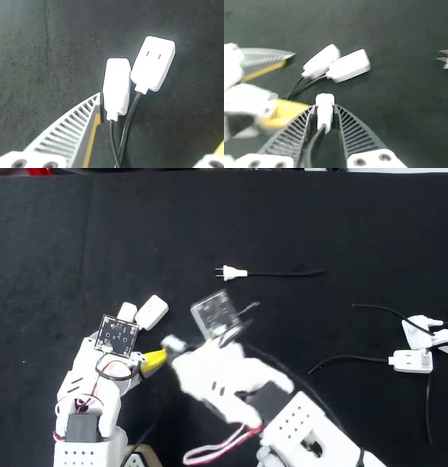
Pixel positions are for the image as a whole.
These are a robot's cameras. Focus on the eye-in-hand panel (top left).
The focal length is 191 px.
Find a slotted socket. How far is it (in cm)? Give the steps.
Pixel: (154, 62)
Endpoints: (140, 92), (162, 38)
Span in the image = √((162 - 140)² + (92 - 38)²) = 58 px
True span ≈ 5.8 cm
Distance from the camera = focal length · true span / span in the image = 191 · 5.8 / 58 = 19.1 cm
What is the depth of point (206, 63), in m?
0.190
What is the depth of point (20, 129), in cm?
21.2
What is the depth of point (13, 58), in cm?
27.2
